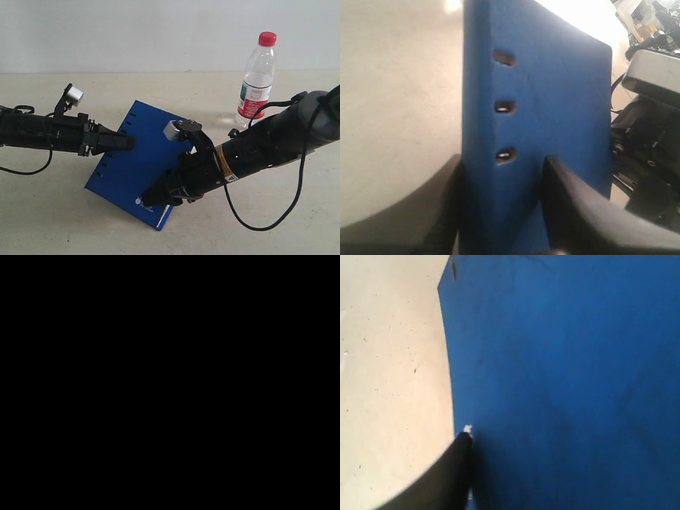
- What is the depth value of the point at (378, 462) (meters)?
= 0.242
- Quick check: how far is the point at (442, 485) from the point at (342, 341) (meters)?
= 0.341
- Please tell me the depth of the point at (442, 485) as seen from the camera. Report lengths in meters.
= 0.079
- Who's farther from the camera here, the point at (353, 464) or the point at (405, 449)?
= point at (353, 464)
